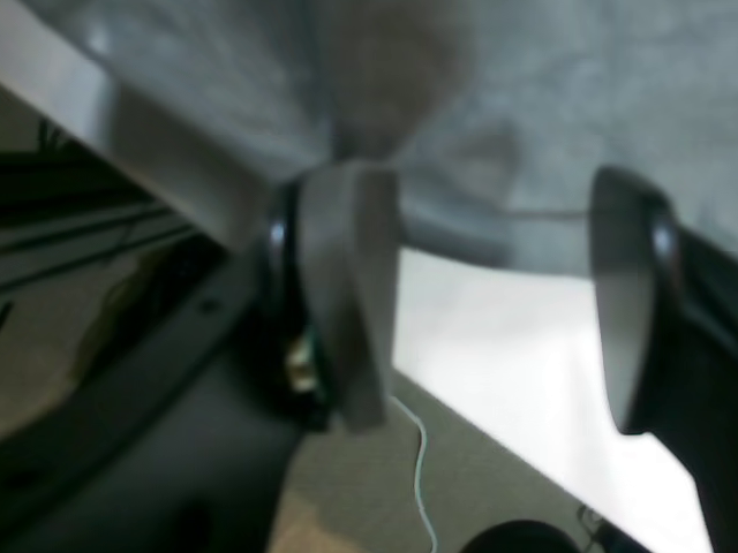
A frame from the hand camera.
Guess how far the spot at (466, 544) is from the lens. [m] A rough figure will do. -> Roughly 0.96 metres.
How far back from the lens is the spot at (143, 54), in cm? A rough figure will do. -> The depth is 16 centimetres.
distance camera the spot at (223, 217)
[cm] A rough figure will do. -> 17 centimetres from the camera.
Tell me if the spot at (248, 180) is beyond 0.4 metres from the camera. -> No
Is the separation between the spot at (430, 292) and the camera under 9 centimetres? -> No
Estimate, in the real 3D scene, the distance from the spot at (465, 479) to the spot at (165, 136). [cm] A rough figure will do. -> It comes to 87 centimetres.
